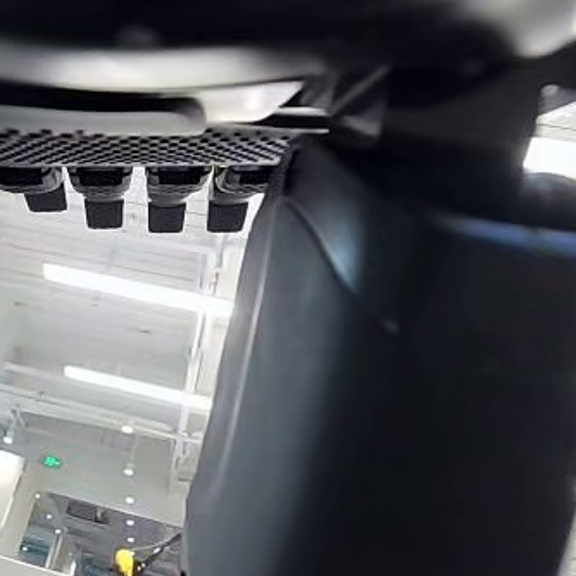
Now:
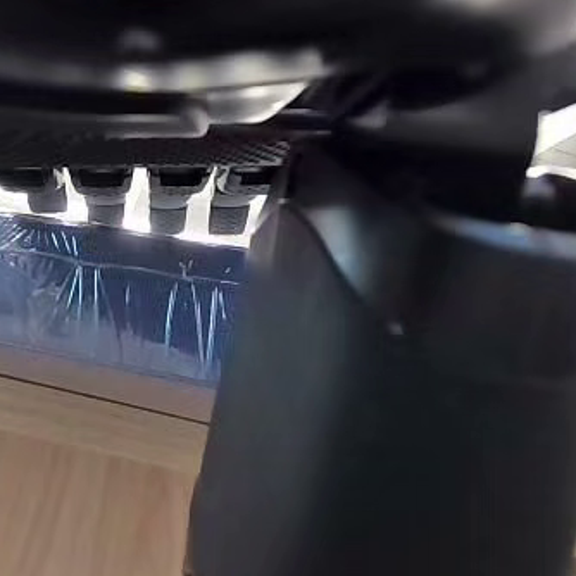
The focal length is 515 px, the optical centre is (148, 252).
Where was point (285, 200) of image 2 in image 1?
on the gripper
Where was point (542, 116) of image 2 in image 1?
on the gripper
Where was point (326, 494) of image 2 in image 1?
on the gripper
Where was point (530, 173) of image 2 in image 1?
on the gripper
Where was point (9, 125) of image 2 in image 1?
on the gripper
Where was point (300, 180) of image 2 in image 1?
on the gripper
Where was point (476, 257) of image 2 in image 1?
on the gripper
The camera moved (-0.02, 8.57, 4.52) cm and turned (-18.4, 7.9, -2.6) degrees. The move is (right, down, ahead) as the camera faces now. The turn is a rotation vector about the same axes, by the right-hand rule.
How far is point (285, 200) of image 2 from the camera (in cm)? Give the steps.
Same point in image 1: it moves with the camera, so can't triangulate
Estimated depth ≈ 6.6 cm
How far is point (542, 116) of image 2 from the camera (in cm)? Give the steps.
Same point in image 1: it moves with the camera, so can't triangulate
Estimated depth ≈ 5.0 cm
